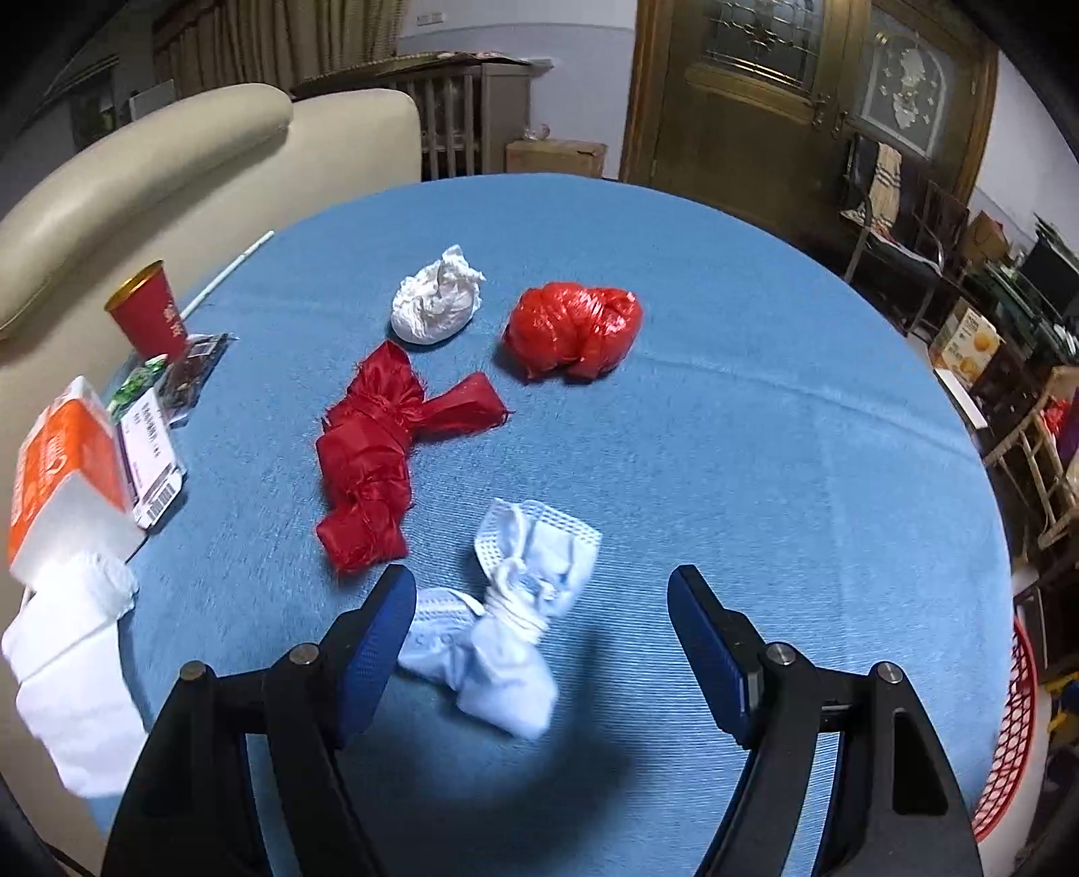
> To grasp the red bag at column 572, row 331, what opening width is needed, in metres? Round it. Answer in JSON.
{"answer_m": 0.07}
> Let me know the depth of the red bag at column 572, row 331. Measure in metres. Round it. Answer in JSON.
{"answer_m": 0.21}
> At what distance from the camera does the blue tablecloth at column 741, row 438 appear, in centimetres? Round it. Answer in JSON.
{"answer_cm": 21}
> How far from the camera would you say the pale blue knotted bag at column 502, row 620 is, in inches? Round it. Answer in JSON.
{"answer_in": 5}
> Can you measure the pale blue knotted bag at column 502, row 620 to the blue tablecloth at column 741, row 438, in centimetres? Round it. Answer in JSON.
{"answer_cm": 17}
